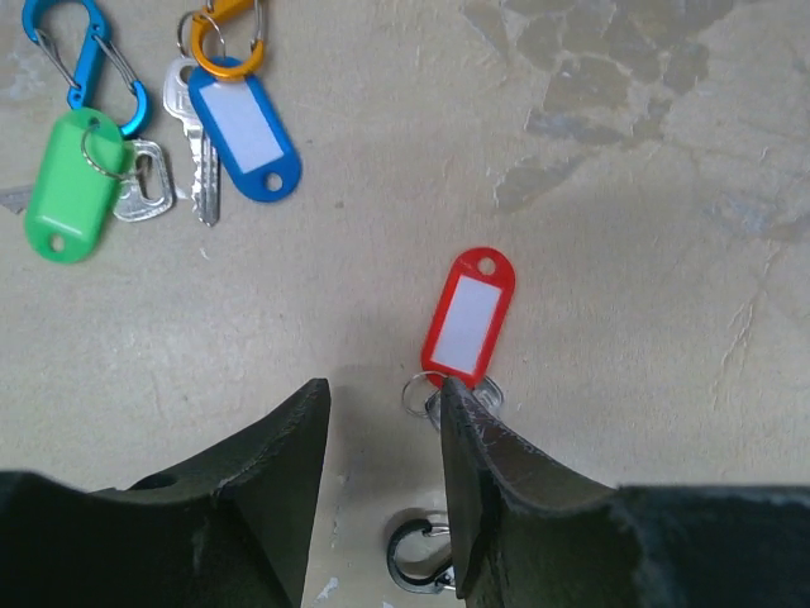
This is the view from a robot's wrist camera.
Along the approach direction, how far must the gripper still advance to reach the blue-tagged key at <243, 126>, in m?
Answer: It's 0.066 m.
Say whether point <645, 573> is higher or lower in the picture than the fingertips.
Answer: Point <645, 573> is lower in the picture.
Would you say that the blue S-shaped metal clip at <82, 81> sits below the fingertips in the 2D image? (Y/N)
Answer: N.
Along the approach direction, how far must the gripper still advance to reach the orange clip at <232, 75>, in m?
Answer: It's 0.075 m.
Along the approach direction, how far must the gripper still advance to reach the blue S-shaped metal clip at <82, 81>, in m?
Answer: It's 0.072 m.
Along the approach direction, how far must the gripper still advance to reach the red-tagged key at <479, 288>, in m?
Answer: It's 0.034 m.
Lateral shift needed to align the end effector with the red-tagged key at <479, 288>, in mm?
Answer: Close to 31 mm to the right.
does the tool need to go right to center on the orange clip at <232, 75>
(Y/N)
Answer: N.
